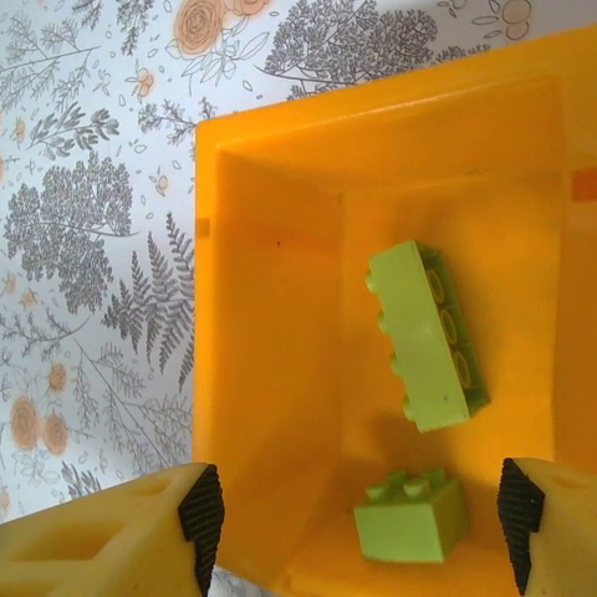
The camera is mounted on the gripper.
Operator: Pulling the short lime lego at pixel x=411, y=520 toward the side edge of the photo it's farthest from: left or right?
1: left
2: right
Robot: 1: left
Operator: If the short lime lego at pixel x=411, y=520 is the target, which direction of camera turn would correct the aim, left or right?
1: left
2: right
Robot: 2: right
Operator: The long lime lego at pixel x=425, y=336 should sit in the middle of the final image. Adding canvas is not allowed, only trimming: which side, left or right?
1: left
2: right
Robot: 1: left
